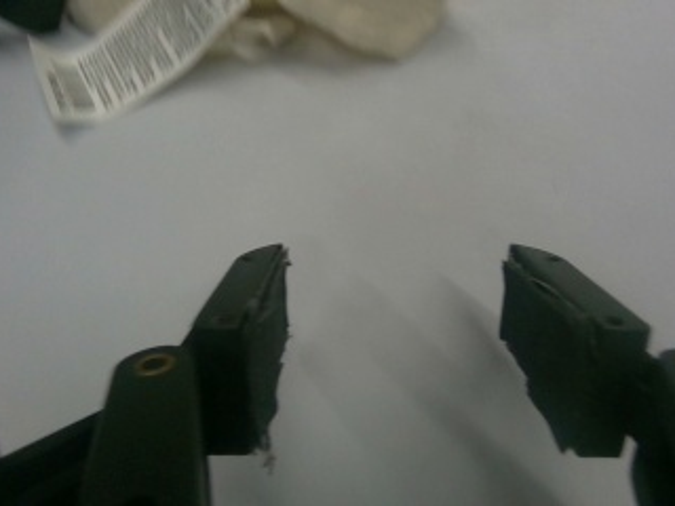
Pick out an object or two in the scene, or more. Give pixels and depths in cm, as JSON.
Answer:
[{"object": "label", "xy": [131, 53], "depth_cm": 17.1}]

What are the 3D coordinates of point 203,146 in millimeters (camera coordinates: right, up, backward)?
(-43, 34, -149)

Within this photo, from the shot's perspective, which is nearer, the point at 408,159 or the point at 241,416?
the point at 241,416

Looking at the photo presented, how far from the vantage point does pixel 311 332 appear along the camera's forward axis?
0.386 ft

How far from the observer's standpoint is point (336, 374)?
11.2 cm

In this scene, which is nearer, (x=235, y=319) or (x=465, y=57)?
(x=235, y=319)

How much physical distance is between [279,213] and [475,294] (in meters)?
0.060

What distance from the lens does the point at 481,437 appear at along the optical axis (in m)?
0.103

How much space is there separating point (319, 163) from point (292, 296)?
0.146 feet

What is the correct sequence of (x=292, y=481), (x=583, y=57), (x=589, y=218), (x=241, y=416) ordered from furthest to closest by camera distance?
1. (x=583, y=57)
2. (x=589, y=218)
3. (x=292, y=481)
4. (x=241, y=416)

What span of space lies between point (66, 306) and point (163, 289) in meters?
0.026

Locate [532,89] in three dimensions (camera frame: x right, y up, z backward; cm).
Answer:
(6.6, 5.5, -15.2)

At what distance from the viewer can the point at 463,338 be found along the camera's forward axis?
0.114 metres

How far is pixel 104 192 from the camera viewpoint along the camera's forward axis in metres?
0.143

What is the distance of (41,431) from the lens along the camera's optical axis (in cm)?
11.1

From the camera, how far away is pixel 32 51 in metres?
0.175

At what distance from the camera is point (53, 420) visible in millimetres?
113

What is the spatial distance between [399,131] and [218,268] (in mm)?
71
